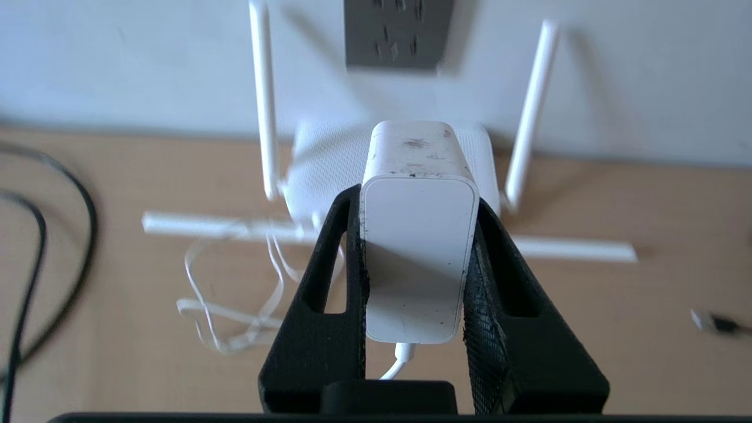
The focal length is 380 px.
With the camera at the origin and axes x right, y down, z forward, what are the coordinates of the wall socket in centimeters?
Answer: (1.5, -14.5, 29.1)
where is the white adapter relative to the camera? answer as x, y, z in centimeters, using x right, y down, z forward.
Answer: (1.1, -0.6, 9.7)
